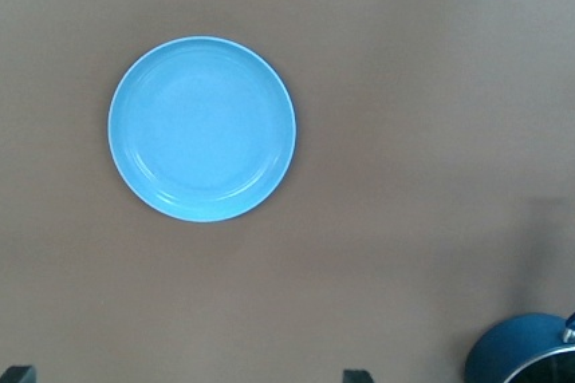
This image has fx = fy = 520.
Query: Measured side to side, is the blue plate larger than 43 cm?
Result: no
